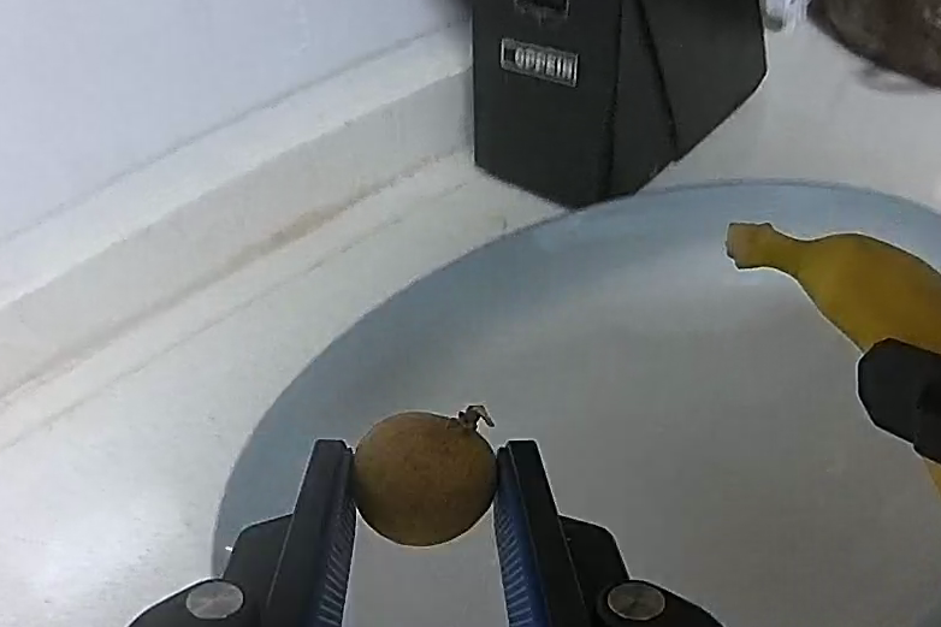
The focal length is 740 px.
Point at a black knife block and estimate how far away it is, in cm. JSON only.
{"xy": [589, 95], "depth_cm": 30.1}
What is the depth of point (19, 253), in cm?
28.9
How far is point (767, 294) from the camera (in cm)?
27.2
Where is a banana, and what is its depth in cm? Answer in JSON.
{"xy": [876, 290], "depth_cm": 13.8}
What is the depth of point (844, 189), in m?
0.28
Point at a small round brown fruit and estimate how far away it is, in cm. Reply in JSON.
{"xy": [421, 469], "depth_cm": 10.6}
